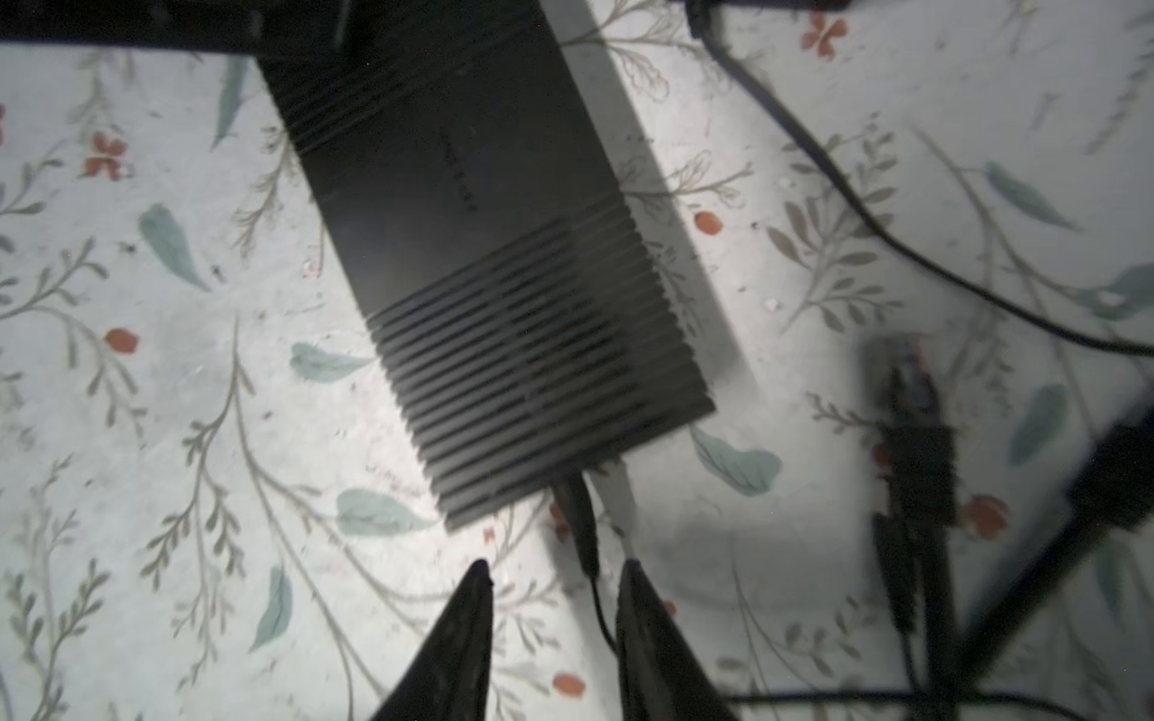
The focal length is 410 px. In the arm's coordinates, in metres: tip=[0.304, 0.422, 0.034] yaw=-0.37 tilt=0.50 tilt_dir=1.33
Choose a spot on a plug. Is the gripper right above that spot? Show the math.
Plug: at (575, 515)
Going straight down, the gripper lands at: (557, 540)
Offset right in the image ≈ 0.005 m
Offset up in the image ≈ 0.013 m
Image right, in the arm's axes = (cos(yaw), sin(yaw)) = (cos(-0.37), sin(-0.37)) = (0.932, -0.362)
Image up, in the arm's axes = (-sin(yaw), cos(yaw)) = (0.362, 0.932)
Move = offset right · image right + offset up · image up = 0.005 · (0.932, -0.362) + 0.013 · (0.362, 0.932) = (0.009, 0.010) m
Goal = tip + move = (0.304, 0.422) + (0.009, 0.010) = (0.313, 0.432) m
Length of the move = √(0.009² + 0.010²) = 0.013 m
Lined up (within 0.02 m)? 0.013 < 0.02, so yes
